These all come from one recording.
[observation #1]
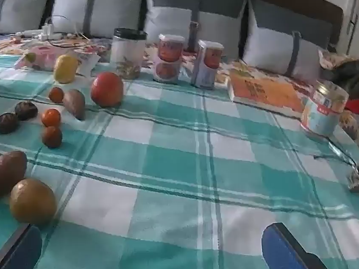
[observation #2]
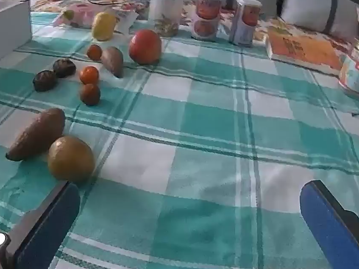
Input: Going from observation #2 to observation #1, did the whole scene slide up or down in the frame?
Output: down
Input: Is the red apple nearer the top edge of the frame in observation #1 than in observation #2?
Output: no
